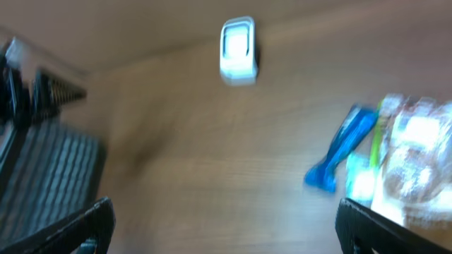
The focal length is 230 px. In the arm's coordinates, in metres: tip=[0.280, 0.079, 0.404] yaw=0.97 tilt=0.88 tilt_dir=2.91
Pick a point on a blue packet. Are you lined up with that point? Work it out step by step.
Blue packet: pixel (358, 123)
Spot straight below the gripper: (308, 214)
Offset right in the picture ≈ 0.112 m
Offset up in the picture ≈ 0.160 m
Picture right, in the arm's axes = (cos(yaw), sin(yaw)) = (cos(0.97), sin(0.97)) = (0.565, 0.825)
Picture up, in the arm's axes = (-sin(yaw), cos(yaw)) = (-0.825, 0.565)
Move = offset right × picture right + offset up × picture up = 0.112 × (0.565, 0.825) + 0.160 × (-0.825, 0.565) = (-0.069, 0.183) m
Goal = tip + move = (0.280, 0.079) + (-0.069, 0.183) = (0.211, 0.262) m
Length of the move = √((-0.069)² + 0.183²) = 0.196 m
Lined up (within 0.02 m)? 0.196 ≥ 0.02, so no
